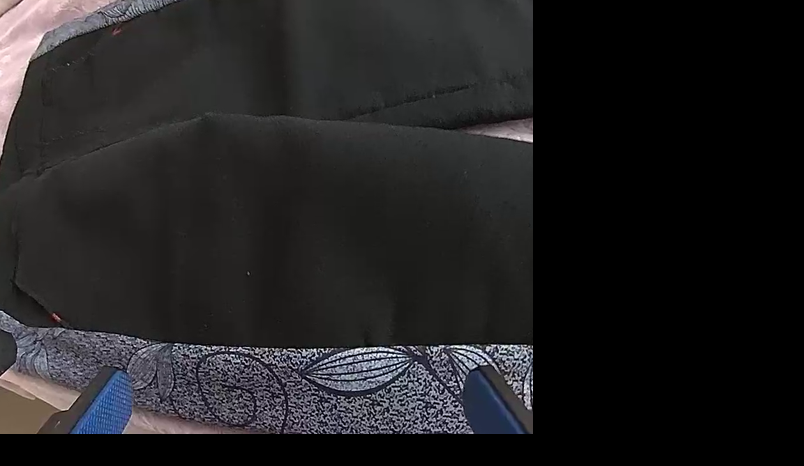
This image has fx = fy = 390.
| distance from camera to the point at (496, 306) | 5.7 in |
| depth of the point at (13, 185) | 10.4 in |
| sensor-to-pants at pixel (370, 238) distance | 6.5 in |
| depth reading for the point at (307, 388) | 6.4 in |
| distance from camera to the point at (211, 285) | 7.4 in |
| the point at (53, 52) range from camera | 11.4 in |
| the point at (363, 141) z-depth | 6.7 in |
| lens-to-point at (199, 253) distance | 7.7 in |
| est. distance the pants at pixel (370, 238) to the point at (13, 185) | 10.5 in |
